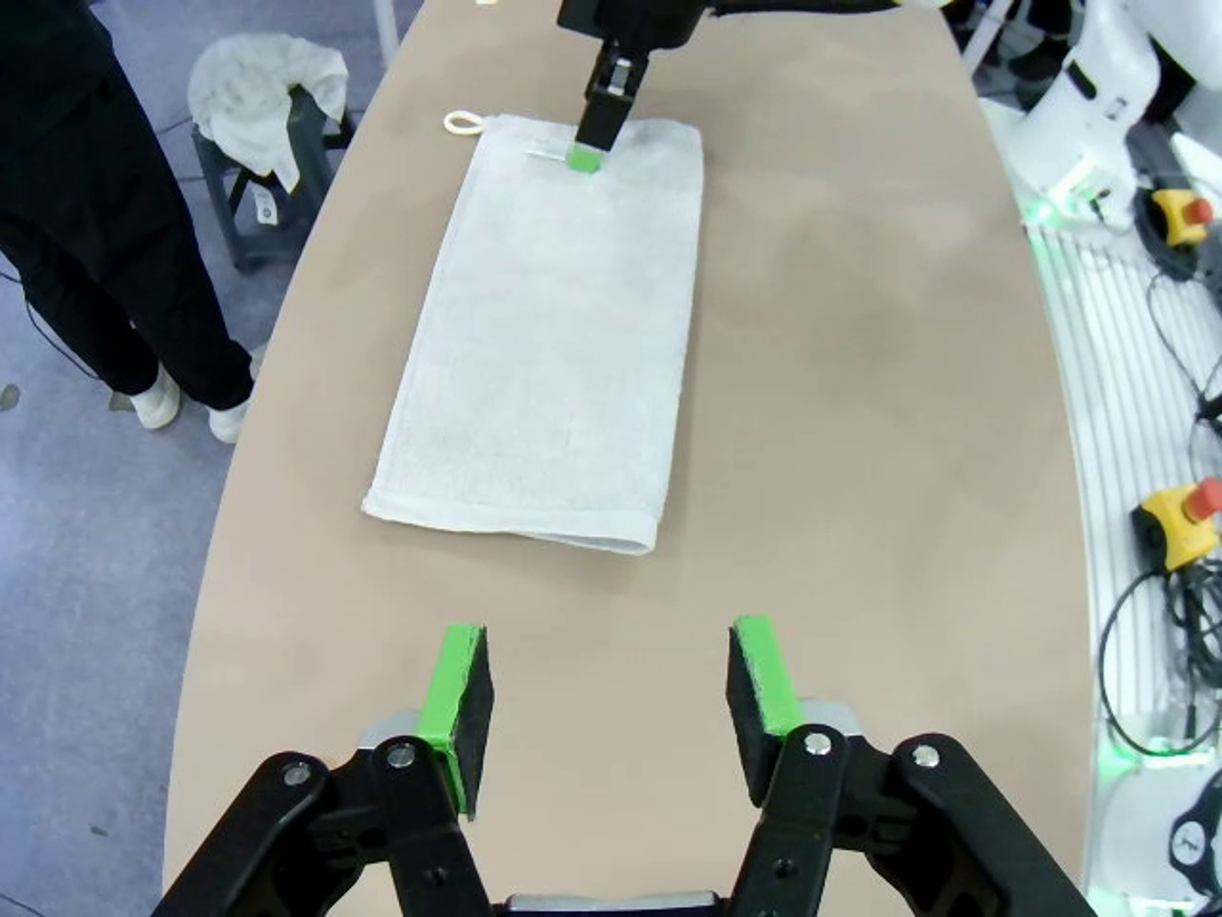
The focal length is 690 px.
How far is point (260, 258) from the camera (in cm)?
149.4
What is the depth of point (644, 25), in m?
0.38
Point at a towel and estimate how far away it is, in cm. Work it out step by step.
Position in the image: (537, 405)
Edge pixels: (422, 307), (687, 342)
Span in pixels = sqrt((687 - 422)^2 + (342 - 307)^2) = 267 px
Real span ≈ 18.1 cm
Distance = focal length * real span / span in pixels = 690 * 18.1 / 267 = 46.8 cm
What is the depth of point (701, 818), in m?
0.35
